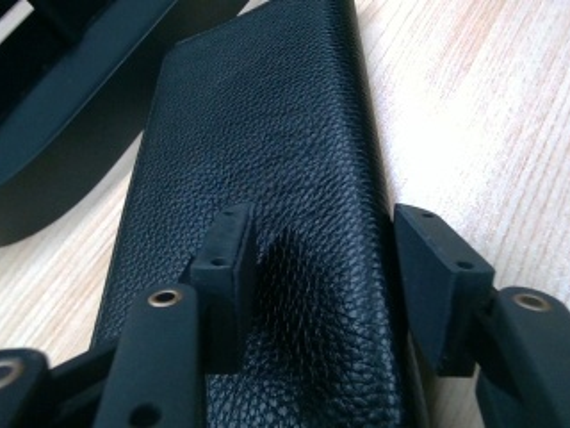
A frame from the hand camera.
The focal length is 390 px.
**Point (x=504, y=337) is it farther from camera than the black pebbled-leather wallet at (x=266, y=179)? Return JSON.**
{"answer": false}

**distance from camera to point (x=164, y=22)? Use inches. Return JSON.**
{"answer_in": 7}

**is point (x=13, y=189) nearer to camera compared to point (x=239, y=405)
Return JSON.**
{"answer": false}

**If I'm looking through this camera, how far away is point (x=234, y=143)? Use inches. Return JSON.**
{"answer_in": 5}

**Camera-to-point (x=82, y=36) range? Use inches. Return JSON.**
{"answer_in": 11}

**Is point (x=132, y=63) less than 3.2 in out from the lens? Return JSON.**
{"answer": false}

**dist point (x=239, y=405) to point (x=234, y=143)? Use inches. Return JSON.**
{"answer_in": 3}

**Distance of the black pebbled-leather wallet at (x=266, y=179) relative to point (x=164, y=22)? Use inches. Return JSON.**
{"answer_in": 5}

